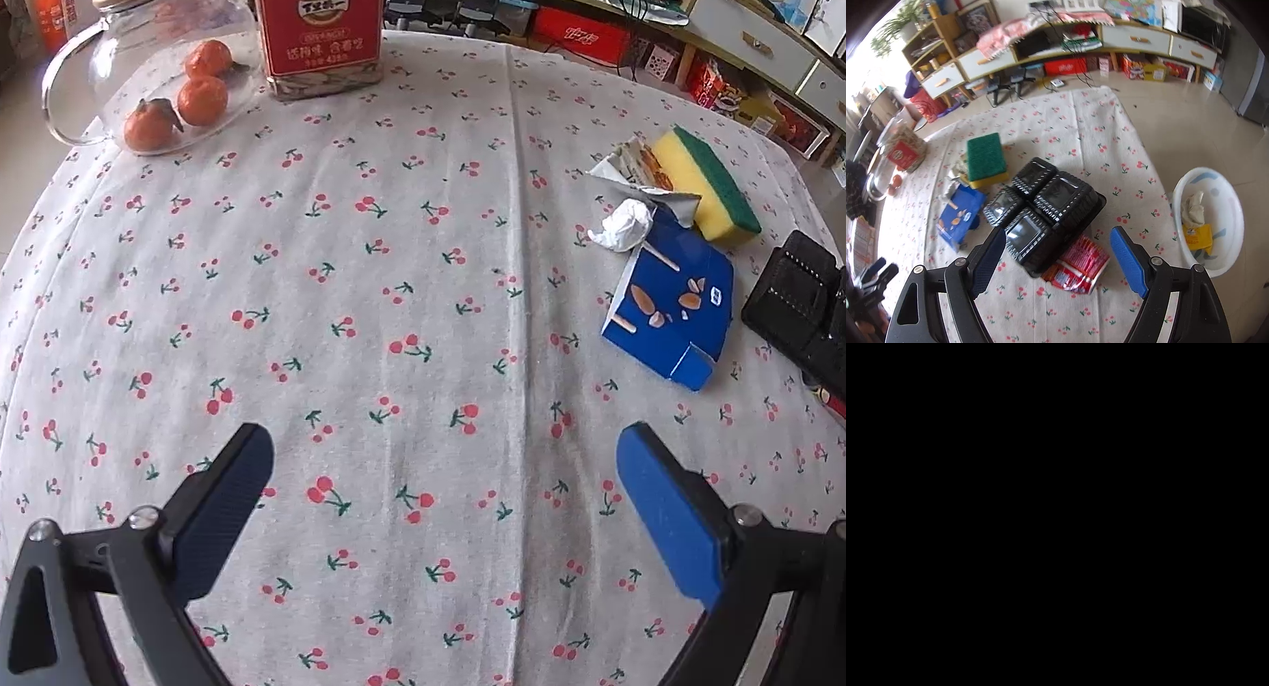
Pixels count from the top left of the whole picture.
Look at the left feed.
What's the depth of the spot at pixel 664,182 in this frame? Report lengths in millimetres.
Estimated at 245mm.

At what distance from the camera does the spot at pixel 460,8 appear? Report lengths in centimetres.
It's about 77.7cm away.

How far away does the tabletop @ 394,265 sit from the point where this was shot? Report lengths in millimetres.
About 208mm.

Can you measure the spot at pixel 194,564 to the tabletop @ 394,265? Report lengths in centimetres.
~16.7cm

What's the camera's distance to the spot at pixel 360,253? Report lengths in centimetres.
About 20.9cm.

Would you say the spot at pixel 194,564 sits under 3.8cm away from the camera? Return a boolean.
False

